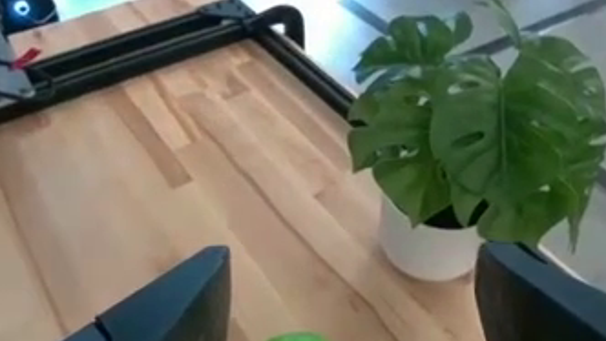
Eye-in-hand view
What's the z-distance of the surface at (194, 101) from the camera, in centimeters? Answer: 69.8 cm
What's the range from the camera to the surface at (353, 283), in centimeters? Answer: 50.9 cm
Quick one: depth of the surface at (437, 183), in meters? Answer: 0.362 m
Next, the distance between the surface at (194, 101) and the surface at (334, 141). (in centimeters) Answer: 17.7 cm
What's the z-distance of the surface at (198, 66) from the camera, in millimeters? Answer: 752 mm
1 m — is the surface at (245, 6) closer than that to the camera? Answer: yes
